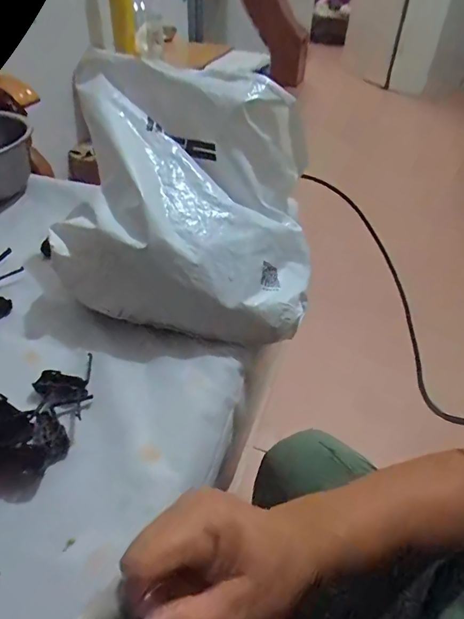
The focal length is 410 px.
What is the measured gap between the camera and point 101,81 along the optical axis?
467 mm

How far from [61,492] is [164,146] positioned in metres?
0.352

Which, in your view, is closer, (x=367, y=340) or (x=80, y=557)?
(x=80, y=557)

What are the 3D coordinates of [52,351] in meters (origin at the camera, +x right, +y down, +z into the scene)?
(-0.185, 0.044, 0.422)

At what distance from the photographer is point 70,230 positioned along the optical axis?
424 millimetres

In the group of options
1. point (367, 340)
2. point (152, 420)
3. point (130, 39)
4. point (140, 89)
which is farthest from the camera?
point (130, 39)

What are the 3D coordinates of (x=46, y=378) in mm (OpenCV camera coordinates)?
(-175, 65, 388)

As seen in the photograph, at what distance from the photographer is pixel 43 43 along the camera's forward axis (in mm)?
1835

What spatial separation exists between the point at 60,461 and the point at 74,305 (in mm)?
182

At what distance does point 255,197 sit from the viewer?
19.20 inches

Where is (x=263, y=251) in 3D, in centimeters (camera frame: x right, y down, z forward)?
(3.4, -6.3, 44.3)

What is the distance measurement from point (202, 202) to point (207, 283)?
91 millimetres

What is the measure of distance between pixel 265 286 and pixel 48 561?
299 millimetres

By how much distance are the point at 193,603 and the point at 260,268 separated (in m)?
0.311

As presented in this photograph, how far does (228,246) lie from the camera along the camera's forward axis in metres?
0.420

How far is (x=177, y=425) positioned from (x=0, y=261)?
0.323 meters

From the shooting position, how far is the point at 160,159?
44.0 centimetres

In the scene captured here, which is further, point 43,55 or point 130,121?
point 43,55

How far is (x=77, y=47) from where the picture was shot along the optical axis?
5.938 ft

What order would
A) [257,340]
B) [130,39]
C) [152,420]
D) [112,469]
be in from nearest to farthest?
[112,469]
[152,420]
[257,340]
[130,39]

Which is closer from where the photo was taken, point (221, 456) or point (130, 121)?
point (221, 456)

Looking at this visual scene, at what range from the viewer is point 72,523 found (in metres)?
0.303

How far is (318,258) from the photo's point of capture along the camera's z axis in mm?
806
